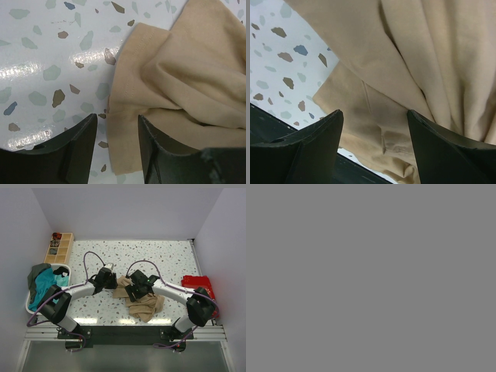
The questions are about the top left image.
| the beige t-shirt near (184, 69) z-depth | 179 mm |
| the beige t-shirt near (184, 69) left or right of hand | Right |
